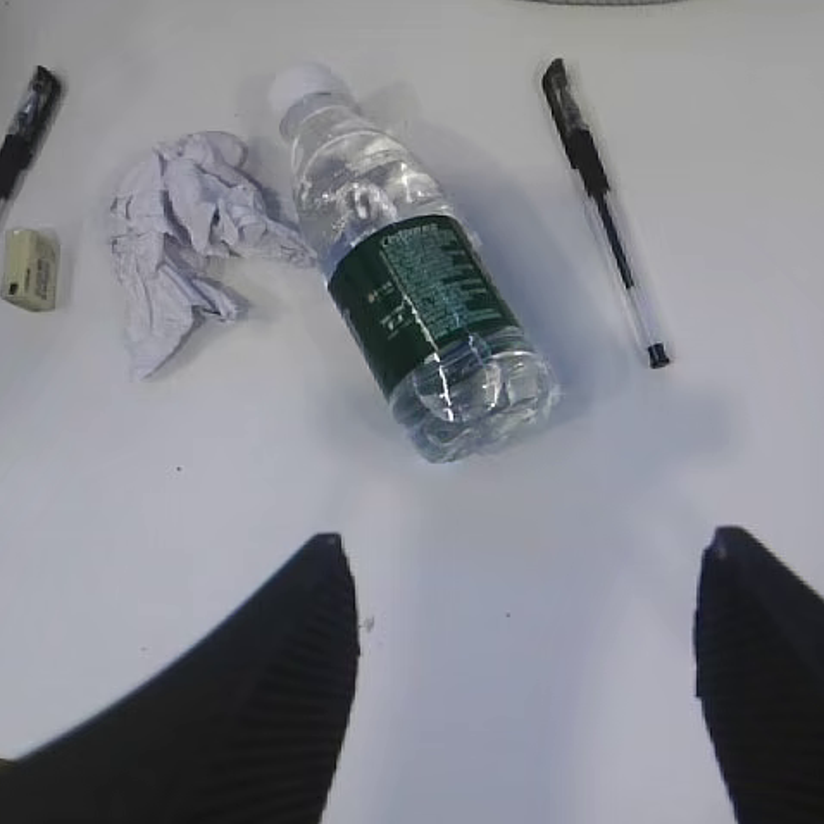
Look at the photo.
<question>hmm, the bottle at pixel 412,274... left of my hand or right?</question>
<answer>It's left for the bottle at pixel 412,274.</answer>
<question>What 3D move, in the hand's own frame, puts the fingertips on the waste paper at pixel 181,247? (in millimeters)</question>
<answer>The fingertips will meet the waste paper at pixel 181,247 after a gripper-frame move of 141 millimeters left, 27 millimeters down and 262 millimeters forward.</answer>
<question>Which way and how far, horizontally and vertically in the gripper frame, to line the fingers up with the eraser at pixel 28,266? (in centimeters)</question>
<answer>To center the eraser at pixel 28,266 on the tool axis, the gripper moves 21.0 centimeters left and 3.7 centimeters down.</answer>
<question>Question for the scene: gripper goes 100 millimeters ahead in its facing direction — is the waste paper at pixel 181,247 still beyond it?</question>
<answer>yes</answer>
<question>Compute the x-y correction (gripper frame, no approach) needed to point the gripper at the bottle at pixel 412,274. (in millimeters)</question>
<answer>In the end effector's frame, pointing the fingers straight at the bottle at pixel 412,274 calls for a shift of 36 millimeters left and 22 millimeters down.</answer>
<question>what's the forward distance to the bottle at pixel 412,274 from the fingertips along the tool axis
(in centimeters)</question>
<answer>Still 20.3 centimeters.</answer>
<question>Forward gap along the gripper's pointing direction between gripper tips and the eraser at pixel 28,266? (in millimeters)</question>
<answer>I'd say 268 millimeters.</answer>
